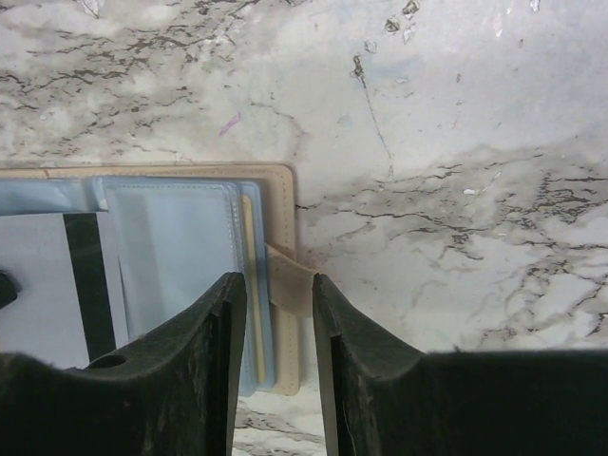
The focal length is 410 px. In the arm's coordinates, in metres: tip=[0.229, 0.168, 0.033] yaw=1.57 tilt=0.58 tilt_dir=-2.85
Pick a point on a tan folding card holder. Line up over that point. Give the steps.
Tan folding card holder: at (291, 275)
Going straight down, the gripper lands at: (287, 263)
Error right in the picture ≈ 0.001 m
Error up in the picture ≈ -0.006 m
Picture right, in the arm's axes = (cos(yaw), sin(yaw)) = (cos(1.57), sin(1.57)) = (0.001, 1.000)
Picture up, in the arm's axes = (-sin(yaw), cos(yaw)) = (-1.000, 0.001)
Move = error right · picture right + error up · picture up = 0.001 · (0.001, 1.000) + (-0.006) · (-1.000, 0.001) = (0.006, 0.001) m
Target = tip + move = (0.229, 0.168) + (0.006, 0.001) = (0.235, 0.169) m
Distance to move = √(0.006² + 0.001²) = 0.006 m
Lined up before the move (within 0.02 m)? 0.006 < 0.02, so yes
